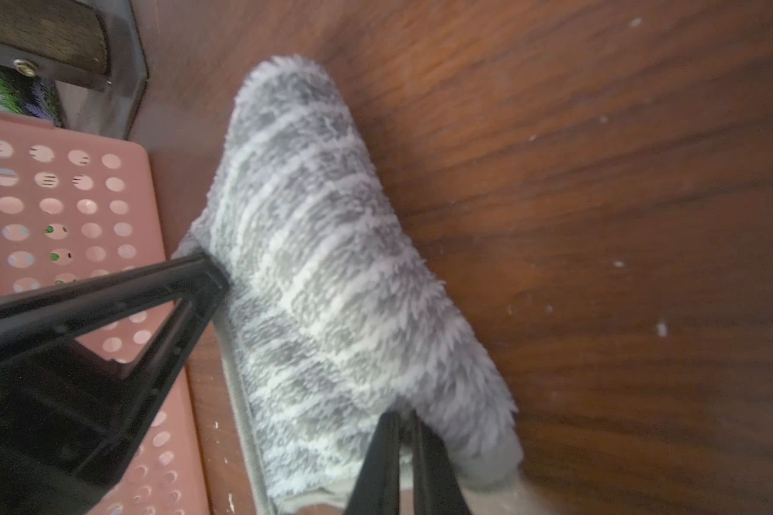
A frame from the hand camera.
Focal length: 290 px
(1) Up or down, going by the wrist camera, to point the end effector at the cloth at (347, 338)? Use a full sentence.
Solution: In the camera picture, the vertical way to aim at the cloth at (347, 338) is up.
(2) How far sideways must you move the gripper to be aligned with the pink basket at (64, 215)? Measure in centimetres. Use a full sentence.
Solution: The off-center distance of the pink basket at (64, 215) from the gripper centerline is 20.9 cm left.
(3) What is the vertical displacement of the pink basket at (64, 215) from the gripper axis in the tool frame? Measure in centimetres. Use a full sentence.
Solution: To line the gripper up with the pink basket at (64, 215) in its own frame, it must move 3.0 cm up.
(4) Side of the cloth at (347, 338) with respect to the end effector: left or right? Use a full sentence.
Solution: To center on the cloth at (347, 338), the arm must translate left.
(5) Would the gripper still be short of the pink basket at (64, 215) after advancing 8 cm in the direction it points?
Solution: Yep
